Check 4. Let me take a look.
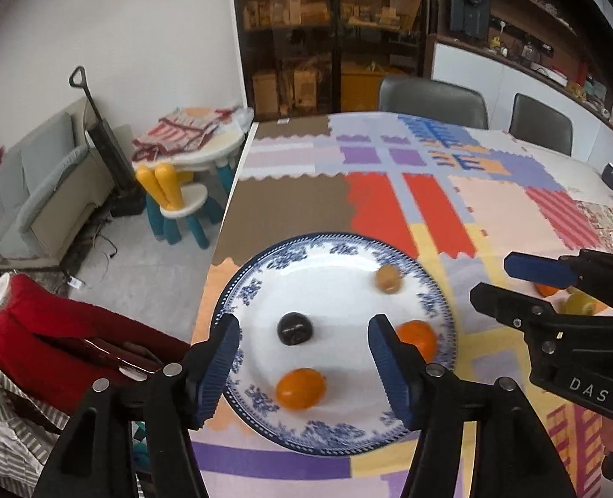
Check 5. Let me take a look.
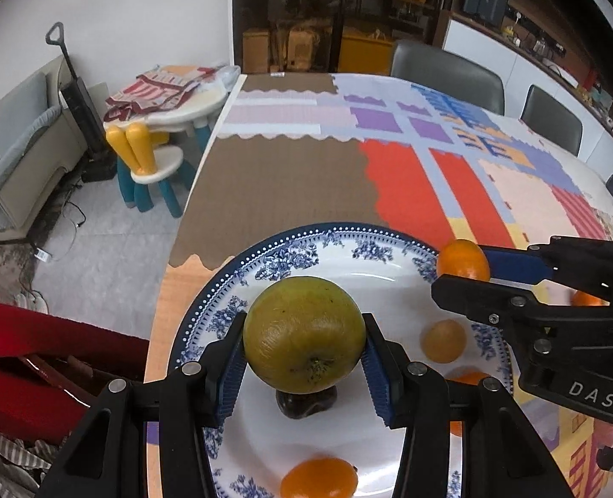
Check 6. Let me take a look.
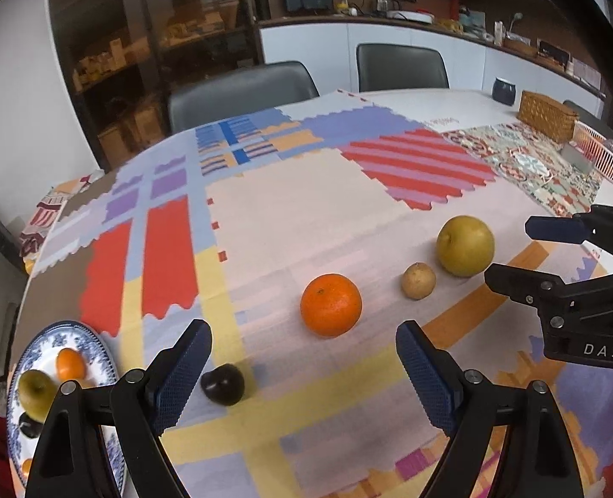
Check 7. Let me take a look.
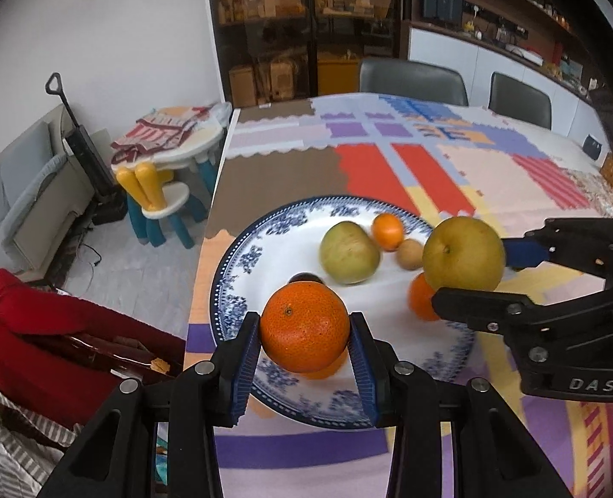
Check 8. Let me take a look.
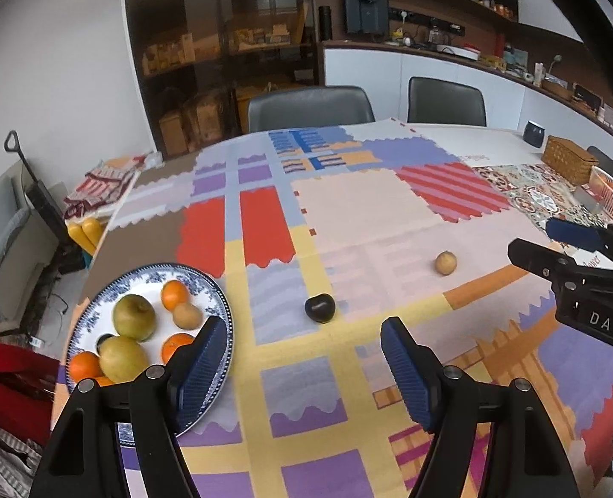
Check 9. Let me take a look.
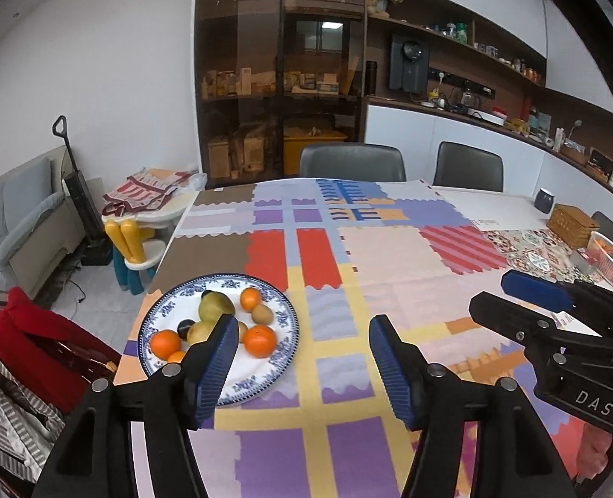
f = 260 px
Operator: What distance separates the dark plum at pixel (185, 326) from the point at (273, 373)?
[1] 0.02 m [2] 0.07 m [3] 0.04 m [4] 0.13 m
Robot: 4
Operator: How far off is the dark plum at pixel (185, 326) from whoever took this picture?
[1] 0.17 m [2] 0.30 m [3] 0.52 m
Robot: 2
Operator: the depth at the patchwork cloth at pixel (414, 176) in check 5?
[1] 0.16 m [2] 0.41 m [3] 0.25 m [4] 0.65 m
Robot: 3
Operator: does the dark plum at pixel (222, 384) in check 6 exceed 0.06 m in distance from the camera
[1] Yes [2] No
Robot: 1
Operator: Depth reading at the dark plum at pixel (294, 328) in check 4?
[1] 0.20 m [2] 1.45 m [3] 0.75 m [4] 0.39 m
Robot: 1
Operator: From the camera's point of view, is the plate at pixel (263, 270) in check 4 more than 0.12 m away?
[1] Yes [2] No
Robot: 1
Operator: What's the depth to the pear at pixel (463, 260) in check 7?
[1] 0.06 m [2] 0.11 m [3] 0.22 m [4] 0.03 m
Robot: 2
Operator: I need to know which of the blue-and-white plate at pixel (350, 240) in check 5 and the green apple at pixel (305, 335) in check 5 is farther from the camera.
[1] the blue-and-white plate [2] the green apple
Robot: 1
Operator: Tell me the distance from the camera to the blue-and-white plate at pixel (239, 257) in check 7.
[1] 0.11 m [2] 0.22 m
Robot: 2
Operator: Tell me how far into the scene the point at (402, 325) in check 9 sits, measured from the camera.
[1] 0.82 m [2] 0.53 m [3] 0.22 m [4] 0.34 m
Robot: 4
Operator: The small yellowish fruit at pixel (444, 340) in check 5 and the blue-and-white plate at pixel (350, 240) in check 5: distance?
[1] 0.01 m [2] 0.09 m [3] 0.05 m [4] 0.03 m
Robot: 2
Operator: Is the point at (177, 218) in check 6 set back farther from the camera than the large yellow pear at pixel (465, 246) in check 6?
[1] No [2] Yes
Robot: 2
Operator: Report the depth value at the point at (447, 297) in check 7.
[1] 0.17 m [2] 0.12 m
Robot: 2
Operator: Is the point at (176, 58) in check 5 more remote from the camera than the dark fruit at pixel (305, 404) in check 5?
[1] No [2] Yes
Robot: 2
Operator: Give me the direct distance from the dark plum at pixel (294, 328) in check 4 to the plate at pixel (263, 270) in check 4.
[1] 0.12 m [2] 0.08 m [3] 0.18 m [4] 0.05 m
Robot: 2
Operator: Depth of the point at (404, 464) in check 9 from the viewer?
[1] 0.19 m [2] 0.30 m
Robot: 1
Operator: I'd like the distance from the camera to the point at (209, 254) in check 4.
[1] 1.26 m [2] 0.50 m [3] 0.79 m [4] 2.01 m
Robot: 1
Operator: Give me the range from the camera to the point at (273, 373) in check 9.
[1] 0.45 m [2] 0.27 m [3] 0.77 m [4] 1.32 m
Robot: 2
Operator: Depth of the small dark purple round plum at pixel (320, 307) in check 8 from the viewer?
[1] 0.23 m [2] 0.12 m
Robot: 1
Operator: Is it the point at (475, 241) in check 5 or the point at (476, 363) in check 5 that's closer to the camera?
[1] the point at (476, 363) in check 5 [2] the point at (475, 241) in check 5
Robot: 1
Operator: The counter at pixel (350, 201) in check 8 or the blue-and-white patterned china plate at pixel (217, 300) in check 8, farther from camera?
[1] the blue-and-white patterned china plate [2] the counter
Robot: 2
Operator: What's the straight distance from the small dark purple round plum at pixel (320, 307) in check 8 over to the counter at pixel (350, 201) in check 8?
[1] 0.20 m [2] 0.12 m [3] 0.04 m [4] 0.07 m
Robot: 1
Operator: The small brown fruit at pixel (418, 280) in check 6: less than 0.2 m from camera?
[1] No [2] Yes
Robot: 2
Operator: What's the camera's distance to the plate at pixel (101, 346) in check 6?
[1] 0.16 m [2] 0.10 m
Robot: 1
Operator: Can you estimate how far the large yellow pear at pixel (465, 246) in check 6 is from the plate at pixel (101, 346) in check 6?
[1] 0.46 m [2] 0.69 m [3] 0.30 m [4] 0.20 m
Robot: 3
